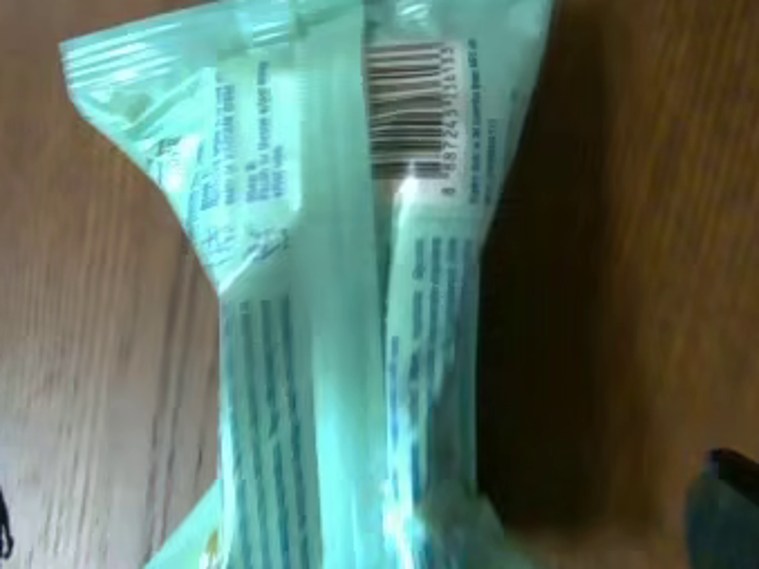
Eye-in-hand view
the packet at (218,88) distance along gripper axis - 4.0 cm.
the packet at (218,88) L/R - Left.
